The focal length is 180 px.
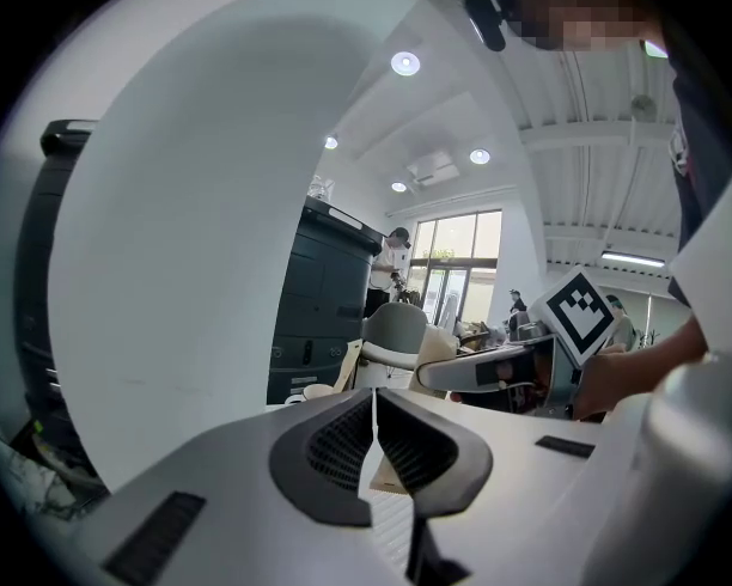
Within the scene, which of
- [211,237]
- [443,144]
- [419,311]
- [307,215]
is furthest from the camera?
[443,144]

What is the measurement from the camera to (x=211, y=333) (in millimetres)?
107

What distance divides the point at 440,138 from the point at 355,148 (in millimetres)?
2438

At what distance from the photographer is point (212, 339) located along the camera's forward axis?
0.355 ft

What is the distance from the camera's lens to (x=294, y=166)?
0.126m

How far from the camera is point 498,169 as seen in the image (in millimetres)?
3549

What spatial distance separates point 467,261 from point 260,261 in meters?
5.765

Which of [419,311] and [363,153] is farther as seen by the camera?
[363,153]

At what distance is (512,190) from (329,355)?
18.829ft

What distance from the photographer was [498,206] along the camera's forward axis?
13.278ft

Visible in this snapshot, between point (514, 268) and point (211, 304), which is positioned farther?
point (514, 268)

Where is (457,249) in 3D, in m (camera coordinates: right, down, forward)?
(2.853, -1.389, 5.209)

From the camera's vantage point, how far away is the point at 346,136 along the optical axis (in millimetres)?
4148

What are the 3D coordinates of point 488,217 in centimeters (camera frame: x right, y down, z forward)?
(356.4, -226.2, 445.8)

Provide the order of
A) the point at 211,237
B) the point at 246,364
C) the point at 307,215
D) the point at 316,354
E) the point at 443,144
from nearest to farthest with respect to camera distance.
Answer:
the point at 211,237 → the point at 246,364 → the point at 307,215 → the point at 316,354 → the point at 443,144

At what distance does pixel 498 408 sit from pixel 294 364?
0.560 meters

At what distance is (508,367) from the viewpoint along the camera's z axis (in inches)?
4.76

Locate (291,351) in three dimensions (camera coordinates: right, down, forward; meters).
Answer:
(-0.239, 0.184, 0.538)

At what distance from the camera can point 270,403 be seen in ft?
1.616

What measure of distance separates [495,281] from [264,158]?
5145 mm

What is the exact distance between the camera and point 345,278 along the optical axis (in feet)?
2.127

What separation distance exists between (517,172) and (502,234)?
10.967 ft
